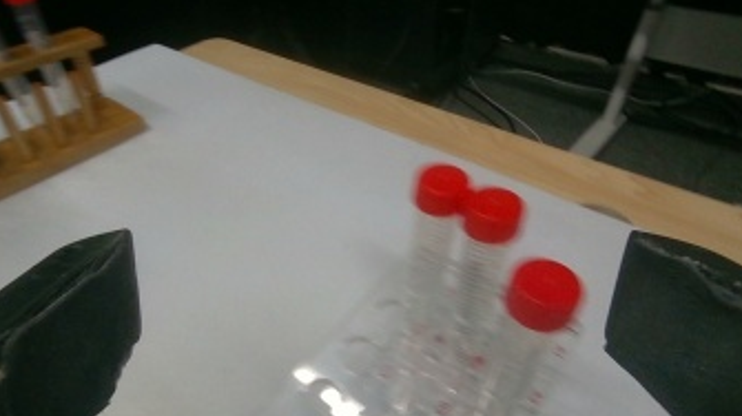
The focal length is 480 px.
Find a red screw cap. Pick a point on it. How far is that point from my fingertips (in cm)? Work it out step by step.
Where the fingertips would meet: at (360, 248), depth ≈ 11.2 cm
Red screw cap: at (543, 293), depth ≈ 13.5 cm
Ahead = object depth − fingertip depth = 13.5 − 11.2 = 2.3 cm
Right of the fingertips ≈ 5.3 cm
Down from the fingertips ≈ 1.4 cm
Distance = √(ahead² + right² + down²) = √(2.3² + 5.3² + 1.4²) = 5.9 cm
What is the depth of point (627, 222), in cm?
36.5
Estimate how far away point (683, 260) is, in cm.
7.3
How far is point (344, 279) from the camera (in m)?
0.309
